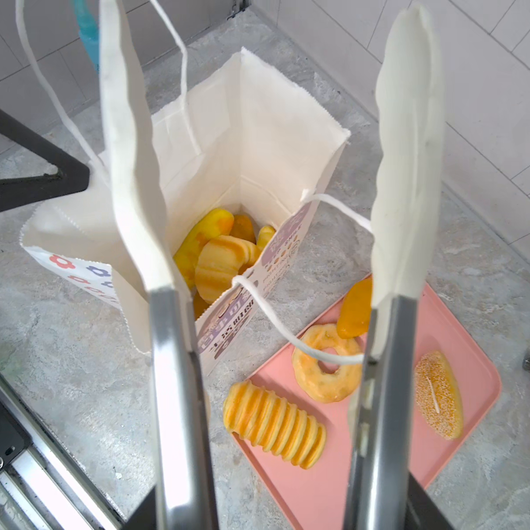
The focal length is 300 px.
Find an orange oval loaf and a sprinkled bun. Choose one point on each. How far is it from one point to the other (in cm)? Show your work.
Orange oval loaf: pixel (355, 307), depth ≈ 42.6 cm
Sprinkled bun: pixel (437, 394), depth ≈ 40.9 cm
Gap across the image ≈ 15.6 cm
Depth gap = 42.6 − 40.9 = 1.7 cm
Straight-line distance = √(gap across the image² + depth gap²) = √(15.6² + 1.7²) = 15.7 cm
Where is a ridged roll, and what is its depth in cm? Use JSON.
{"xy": [272, 424], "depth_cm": 38.3}
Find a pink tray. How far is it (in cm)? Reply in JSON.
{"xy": [334, 482], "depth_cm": 41.3}
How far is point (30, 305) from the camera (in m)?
0.42
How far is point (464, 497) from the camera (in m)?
0.44
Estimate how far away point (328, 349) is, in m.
0.45
